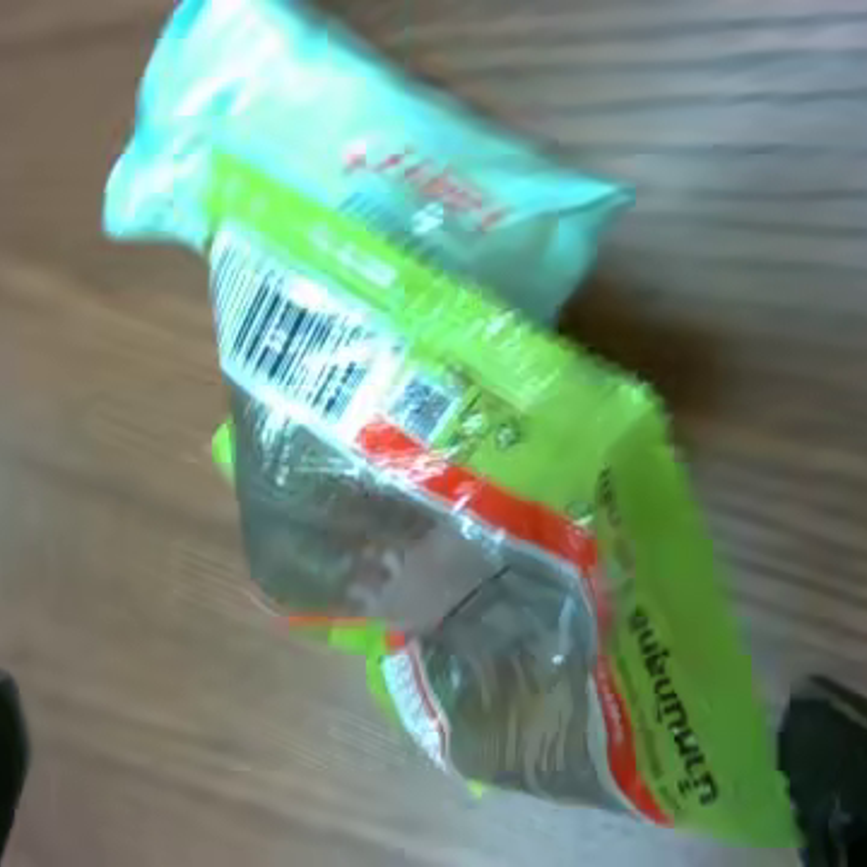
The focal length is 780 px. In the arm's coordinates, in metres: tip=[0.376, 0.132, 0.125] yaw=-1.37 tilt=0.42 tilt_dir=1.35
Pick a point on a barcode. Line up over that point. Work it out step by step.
Barcode: pixel (295, 345)
Spot straight below the gripper: (584, 441)
Error right in the image: about -0.047 m
Error up in the image: about 0.034 m
Image right, in the arm's axes = (cos(yaw), sin(yaw)) = (cos(-1.37), sin(-1.37)) = (0.199, -0.980)
Image up, in the arm's axes = (-sin(yaw), cos(yaw)) = (0.980, 0.199)
Move = error right * image right + error up * image up = -0.047 * (0.199, -0.980) + 0.034 * (0.980, 0.199) = (0.024, 0.053) m
New position = tip + move = (0.376, 0.132) + (0.024, 0.053) = (0.400, 0.185) m
Distance to move = sqrt(0.024^2 + 0.053^2) = 0.058 m
Lined up to begin with (within 0.02 m)? 0.058 >= 0.02, so no
